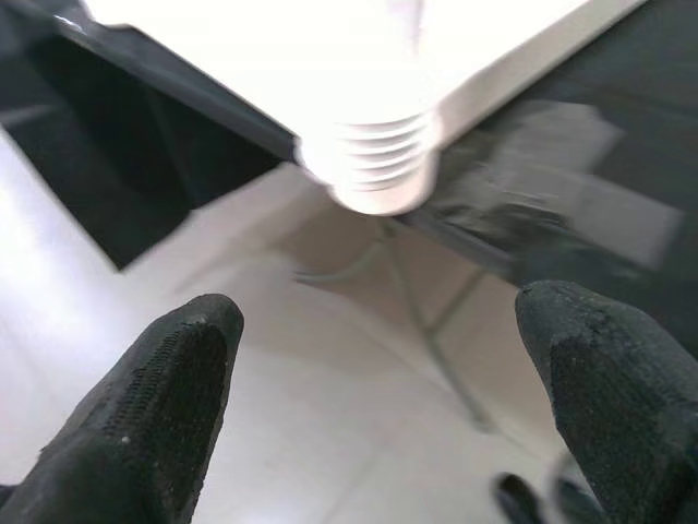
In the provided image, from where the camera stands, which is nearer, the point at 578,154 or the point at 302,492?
the point at 578,154

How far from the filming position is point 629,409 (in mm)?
65

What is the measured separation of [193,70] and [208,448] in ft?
1.23

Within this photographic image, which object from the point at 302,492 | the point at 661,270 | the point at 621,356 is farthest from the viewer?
the point at 302,492

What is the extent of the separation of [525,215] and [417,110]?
81mm

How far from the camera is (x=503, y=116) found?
0.962 ft

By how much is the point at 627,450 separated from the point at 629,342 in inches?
0.63

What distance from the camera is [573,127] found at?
28.1 cm

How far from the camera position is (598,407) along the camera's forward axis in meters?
0.07

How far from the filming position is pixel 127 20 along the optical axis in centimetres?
40.6

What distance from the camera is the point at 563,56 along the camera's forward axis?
0.30 m

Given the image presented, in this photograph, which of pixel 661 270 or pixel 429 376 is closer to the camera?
pixel 661 270

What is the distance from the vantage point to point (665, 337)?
0.07 meters

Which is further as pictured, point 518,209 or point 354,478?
point 354,478

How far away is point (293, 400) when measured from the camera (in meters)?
0.89

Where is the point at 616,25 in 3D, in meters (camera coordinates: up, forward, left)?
(0.179, 0.342, -0.200)

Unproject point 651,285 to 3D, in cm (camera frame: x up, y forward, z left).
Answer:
(-1.2, 20.4, -13.5)

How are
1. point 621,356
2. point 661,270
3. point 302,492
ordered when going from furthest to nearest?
1. point 302,492
2. point 661,270
3. point 621,356

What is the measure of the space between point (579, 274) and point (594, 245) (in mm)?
22

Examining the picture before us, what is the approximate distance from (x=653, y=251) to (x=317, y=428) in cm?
75.8

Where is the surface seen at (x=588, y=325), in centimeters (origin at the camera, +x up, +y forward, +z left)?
(-1.1, 7.6, -4.0)

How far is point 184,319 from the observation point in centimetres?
8.1

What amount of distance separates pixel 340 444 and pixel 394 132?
755mm
